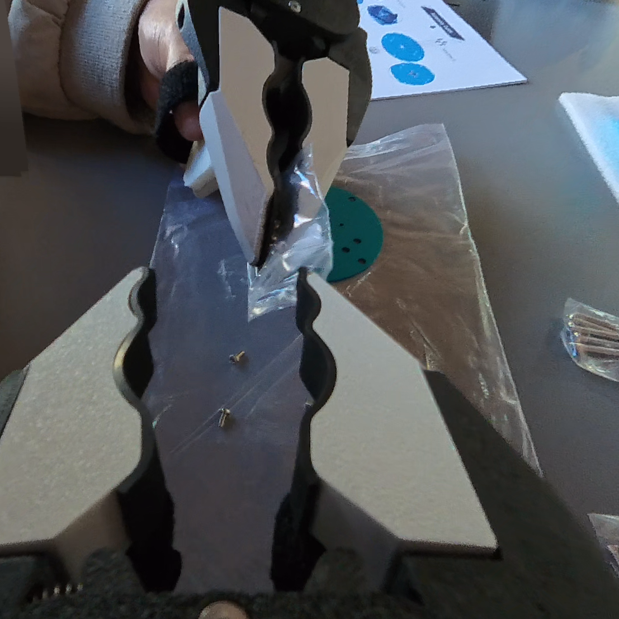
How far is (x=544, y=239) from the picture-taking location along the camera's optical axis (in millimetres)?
283

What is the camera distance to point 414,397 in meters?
0.091

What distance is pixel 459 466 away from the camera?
77mm

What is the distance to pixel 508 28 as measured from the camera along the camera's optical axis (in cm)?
46.1

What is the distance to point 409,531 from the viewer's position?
66 mm

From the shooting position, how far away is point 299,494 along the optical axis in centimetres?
7.6

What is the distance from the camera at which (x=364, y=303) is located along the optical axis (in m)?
0.237

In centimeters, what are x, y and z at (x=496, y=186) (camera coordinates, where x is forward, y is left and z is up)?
(31.0, -11.2, 7.6)

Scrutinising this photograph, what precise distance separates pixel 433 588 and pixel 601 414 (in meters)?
0.189

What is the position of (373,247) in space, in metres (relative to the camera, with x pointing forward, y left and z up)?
(0.261, -0.032, 0.033)

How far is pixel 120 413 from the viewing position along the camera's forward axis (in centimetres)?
7.7

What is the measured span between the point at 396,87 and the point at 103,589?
394 millimetres

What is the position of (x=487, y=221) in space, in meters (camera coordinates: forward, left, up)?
(0.289, -0.100, 0.050)

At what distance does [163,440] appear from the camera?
17.6 cm
